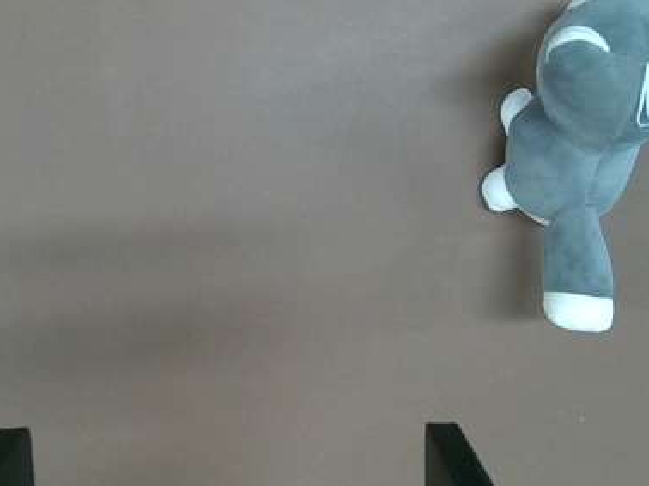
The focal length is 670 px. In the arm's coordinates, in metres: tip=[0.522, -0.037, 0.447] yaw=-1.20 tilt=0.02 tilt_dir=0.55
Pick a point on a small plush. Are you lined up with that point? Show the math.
Small plush: pixel (622, 62)
Spot straight below the gripper: (259, 212)
Gap right in the image ≈ 0.256 m
Gap up in the image ≈ 0.118 m
Image right, in the arm's axes = (cos(yaw), sin(yaw)) = (cos(-1.20), sin(-1.20)) = (0.362, -0.932)
Image up, in the arm's axes = (-sin(yaw), cos(yaw)) = (0.932, 0.362)
Move = gap right × image right + gap up × image up = 0.256 × (0.362, -0.932) + 0.118 × (0.932, 0.362) = (0.203, -0.196) m
Goal = tip + move = (0.522, -0.037) + (0.203, -0.196) = (0.725, -0.233) m
Distance to move = √(0.203² + (-0.196)²) = 0.282 m
Lined up (within 0.02 m)? 0.282 ≥ 0.02, so no
